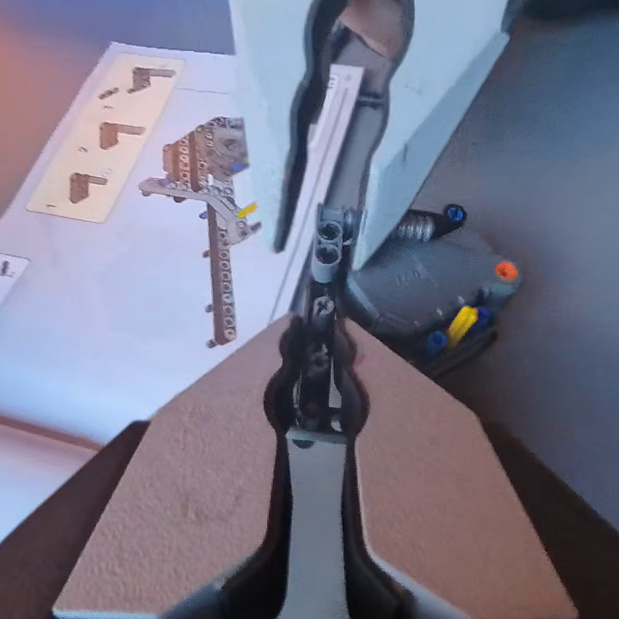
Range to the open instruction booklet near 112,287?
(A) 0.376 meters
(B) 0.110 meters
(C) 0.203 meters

(C)

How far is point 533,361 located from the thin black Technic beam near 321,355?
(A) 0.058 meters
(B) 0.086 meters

(B)

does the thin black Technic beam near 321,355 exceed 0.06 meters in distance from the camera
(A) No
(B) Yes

(B)

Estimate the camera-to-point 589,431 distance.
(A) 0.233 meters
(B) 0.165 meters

(B)

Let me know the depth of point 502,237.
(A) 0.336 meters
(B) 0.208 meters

(B)

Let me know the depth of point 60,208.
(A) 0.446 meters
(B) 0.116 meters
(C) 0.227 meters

(C)

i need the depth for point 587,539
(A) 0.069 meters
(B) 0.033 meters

(A)

